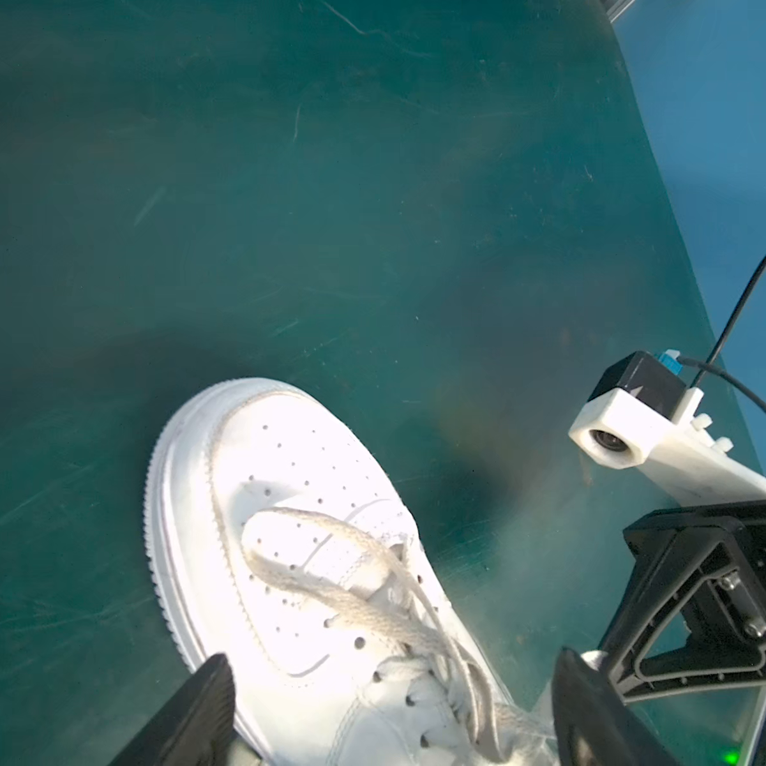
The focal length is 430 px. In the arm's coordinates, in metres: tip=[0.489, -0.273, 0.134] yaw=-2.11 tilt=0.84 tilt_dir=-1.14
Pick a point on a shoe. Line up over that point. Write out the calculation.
Shoe: at (295, 581)
Spot straight below the gripper: (281, 596)
Error right in the picture ≈ 0.003 m
Error up in the picture ≈ 0.004 m
Picture right, in the arm's axes = (cos(yaw), sin(yaw)) = (cos(-2.11), sin(-2.11)) = (-0.513, -0.858)
Picture up, in the arm's axes = (-sin(yaw), cos(yaw)) = (0.858, -0.513)
Move = error right × picture right + error up × picture up = 0.003 × (-0.513, -0.858) + 0.004 × (0.858, -0.513) = (0.002, -0.005) m
New position = tip + move = (0.489, -0.273) + (0.002, -0.005) = (0.491, -0.278) m
Distance to move = √(0.002² + (-0.005)²) = 0.005 m
Lined up to begin with (within 0.02 m)? 0.005 < 0.02, so yes
